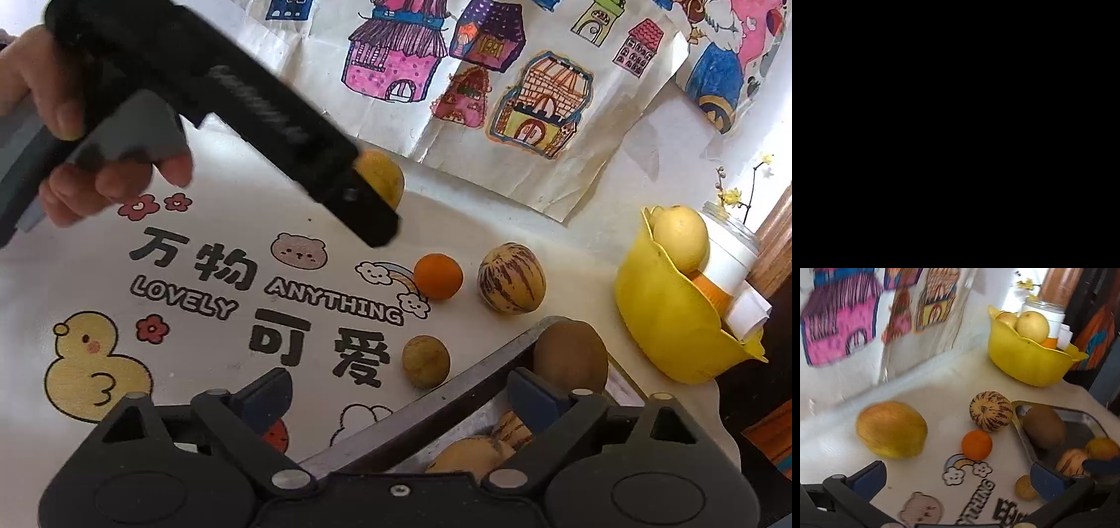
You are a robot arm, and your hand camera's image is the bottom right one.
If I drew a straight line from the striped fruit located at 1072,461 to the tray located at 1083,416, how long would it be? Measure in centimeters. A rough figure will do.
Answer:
19 cm
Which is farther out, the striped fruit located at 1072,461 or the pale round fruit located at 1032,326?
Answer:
The pale round fruit
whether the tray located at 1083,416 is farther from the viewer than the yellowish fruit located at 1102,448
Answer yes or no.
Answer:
Yes
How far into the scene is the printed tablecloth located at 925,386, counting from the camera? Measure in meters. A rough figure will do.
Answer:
0.32 m
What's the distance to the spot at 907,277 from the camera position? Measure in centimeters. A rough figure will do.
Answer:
19 cm
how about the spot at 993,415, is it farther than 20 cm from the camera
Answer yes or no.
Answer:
Yes
